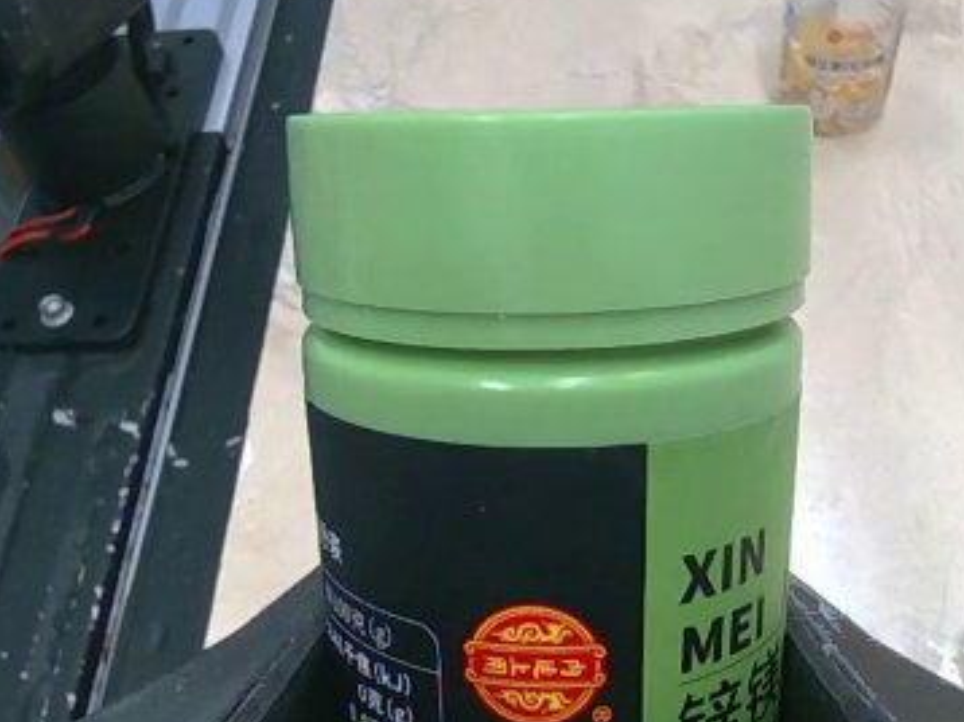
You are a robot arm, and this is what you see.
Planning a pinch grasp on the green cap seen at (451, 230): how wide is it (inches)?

0.7 inches

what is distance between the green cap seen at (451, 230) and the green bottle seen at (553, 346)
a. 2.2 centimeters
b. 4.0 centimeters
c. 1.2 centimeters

c

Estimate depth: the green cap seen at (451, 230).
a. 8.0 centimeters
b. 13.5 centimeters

a

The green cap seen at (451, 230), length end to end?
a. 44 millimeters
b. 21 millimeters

a

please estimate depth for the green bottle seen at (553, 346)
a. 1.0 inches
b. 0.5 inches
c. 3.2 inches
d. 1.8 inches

c

